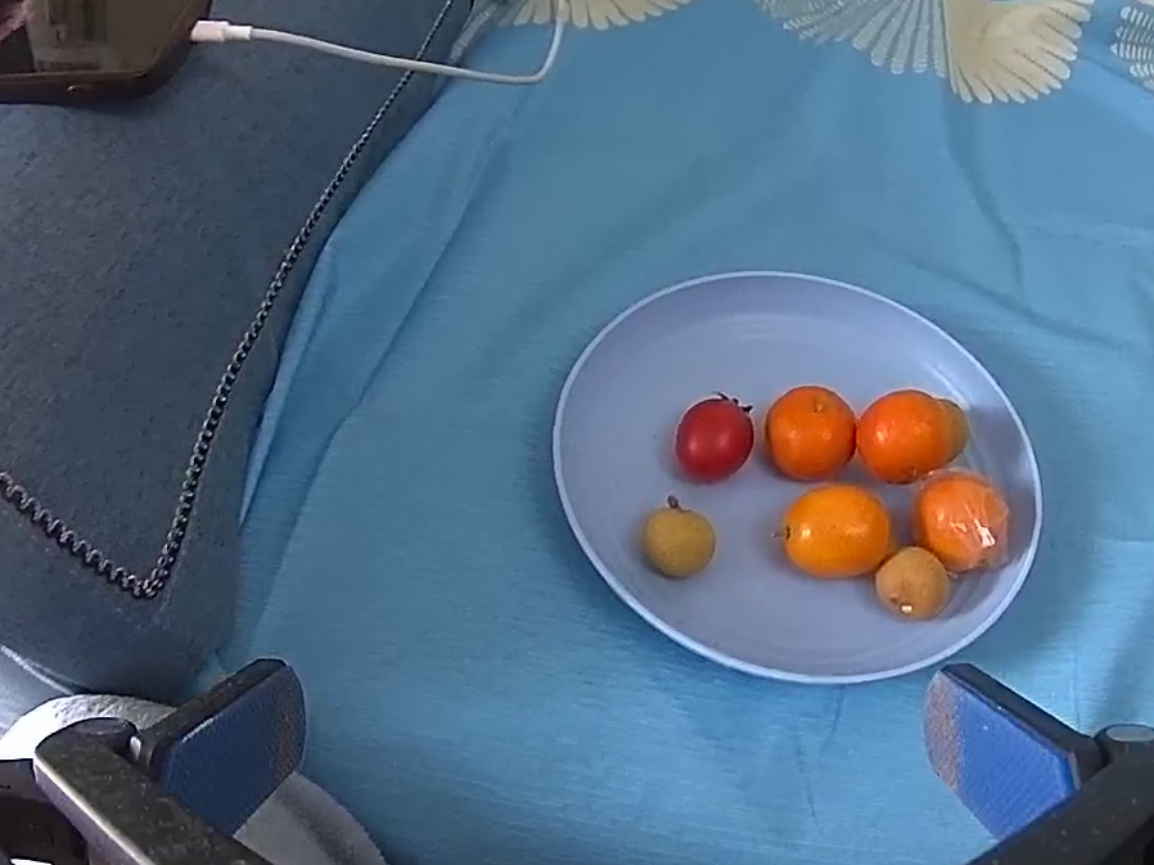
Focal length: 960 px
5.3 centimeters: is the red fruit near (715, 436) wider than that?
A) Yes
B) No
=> B
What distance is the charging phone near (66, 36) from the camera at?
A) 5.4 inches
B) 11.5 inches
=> B
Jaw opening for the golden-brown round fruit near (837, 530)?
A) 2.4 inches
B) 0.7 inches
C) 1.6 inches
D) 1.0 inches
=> C
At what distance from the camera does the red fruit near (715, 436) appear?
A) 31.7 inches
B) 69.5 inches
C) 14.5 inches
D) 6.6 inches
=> C
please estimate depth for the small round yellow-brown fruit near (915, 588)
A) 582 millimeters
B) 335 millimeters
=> B
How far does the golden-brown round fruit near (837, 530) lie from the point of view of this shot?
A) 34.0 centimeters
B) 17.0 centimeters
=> A
